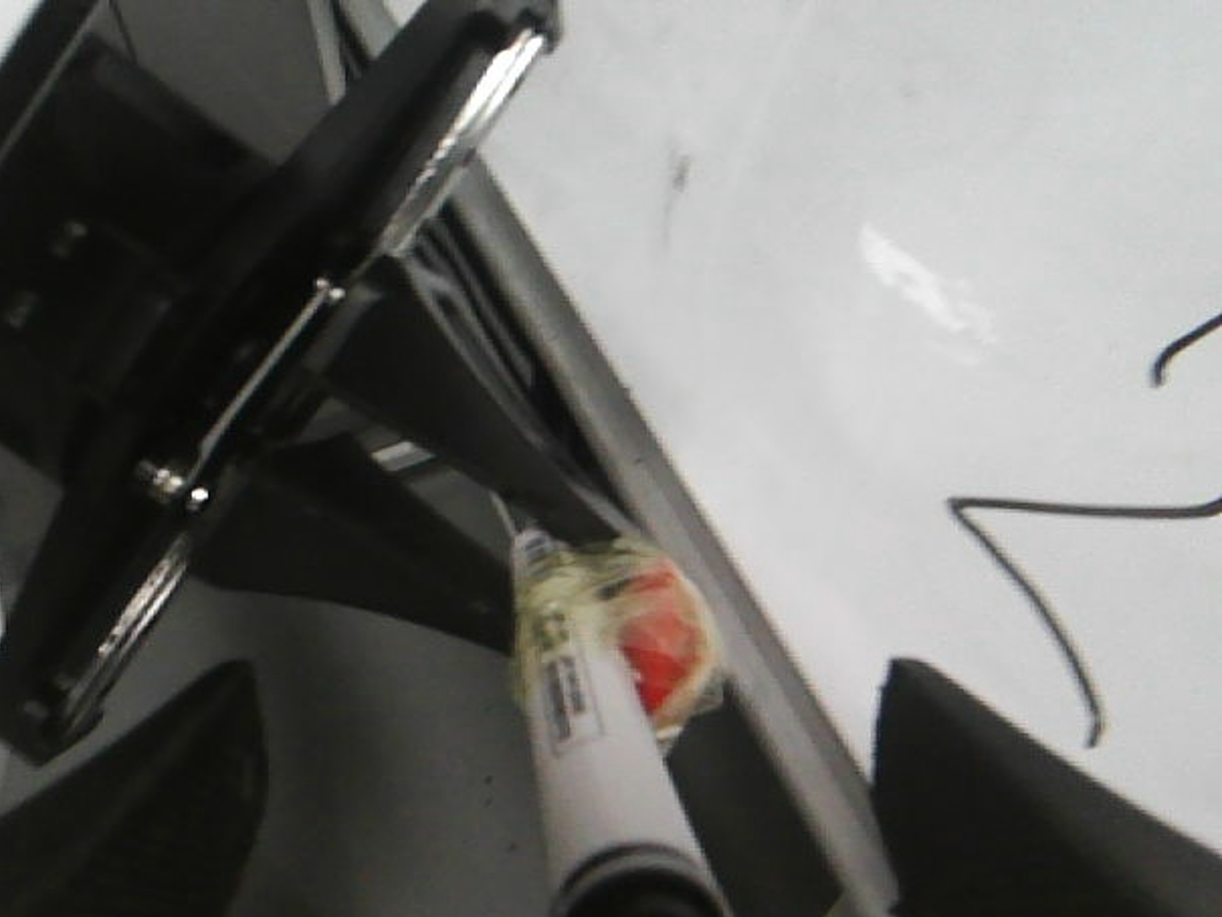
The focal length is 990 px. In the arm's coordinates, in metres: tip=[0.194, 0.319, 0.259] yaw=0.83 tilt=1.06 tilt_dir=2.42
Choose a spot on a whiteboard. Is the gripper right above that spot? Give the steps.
Whiteboard: pixel (883, 251)
Spot straight below the gripper: (589, 732)
Error right in the image ≈ 0.080 m
Error up in the image ≈ 0.156 m
Image right, in the arm's axes = (cos(yaw), sin(yaw)) = (cos(0.83), sin(0.83)) = (0.675, 0.738)
Image up, in the arm's axes = (-sin(yaw), cos(yaw)) = (-0.738, 0.675)
Move = error right * image right + error up * image up = 0.080 * (0.675, 0.738) + 0.156 * (-0.738, 0.675) = (-0.061, 0.164) m
Target = tip + move = (0.194, 0.319) + (-0.061, 0.164) = (0.133, 0.483) m
Distance to move = sqrt((-0.061)^2 + 0.164^2) = 0.175 m
Lined up (within 0.02 m)? 0.175 >= 0.02, so no
